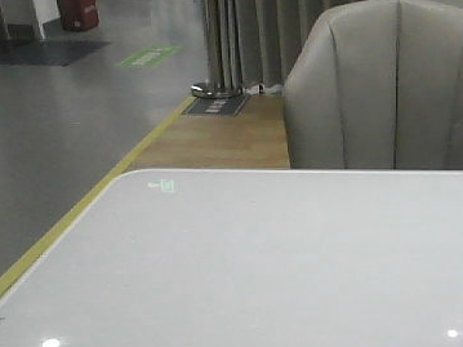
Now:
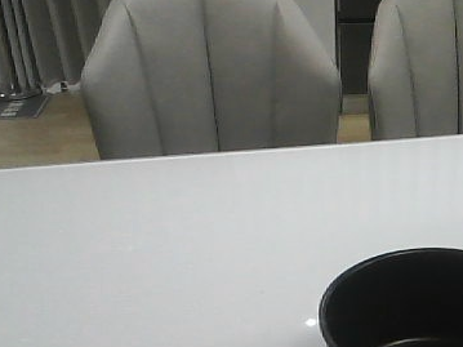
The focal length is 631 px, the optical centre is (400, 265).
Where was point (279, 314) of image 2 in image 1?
[445, 341]
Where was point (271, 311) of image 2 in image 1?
[437, 337]
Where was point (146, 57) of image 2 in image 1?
[341, 72]
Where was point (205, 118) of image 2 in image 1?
[387, 131]
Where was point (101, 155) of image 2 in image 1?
[291, 160]
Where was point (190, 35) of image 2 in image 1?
[383, 53]
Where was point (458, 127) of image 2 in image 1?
out of view
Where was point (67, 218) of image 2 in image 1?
[262, 221]
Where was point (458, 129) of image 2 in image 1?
out of view
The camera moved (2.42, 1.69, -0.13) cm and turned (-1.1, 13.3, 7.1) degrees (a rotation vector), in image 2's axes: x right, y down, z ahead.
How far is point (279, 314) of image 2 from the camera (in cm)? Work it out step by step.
Same point in image 1: (445, 341)
Lens distortion: small
With the camera's turn undone = (445, 341) rotated by (1.1, -13.3, -7.1) degrees = (306, 332)
Disparity in x = 306 - 279 = 27 px
Pixels from centre = 306 - 400 = -94 px
Depth = (focal length * move right - pixels from centre * move ahead) / disparity = (631 * 2.42 - (-94) * (-0.13)) / 27 = (1527.02 - 12.22) / 27 = 1514.8 / 27 = 56.1 cm
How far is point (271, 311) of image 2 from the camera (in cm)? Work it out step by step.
Same point in image 1: (437, 337)
Lens distortion: small
With the camera's turn undone = (437, 337) rotated by (1.1, -13.3, -7.1) degrees = (298, 330)
Disparity in x = 298 - 271 = 27 px
Pixels from centre = 298 - 400 = -102 px
Depth = (focal length * move right - pixels from centre * move ahead) / disparity = (631 * 2.42 - (-102) * (-0.13)) / 27 = (1527.02 - 13.26) / 27 = 1513.76 / 27 = 56.1 cm
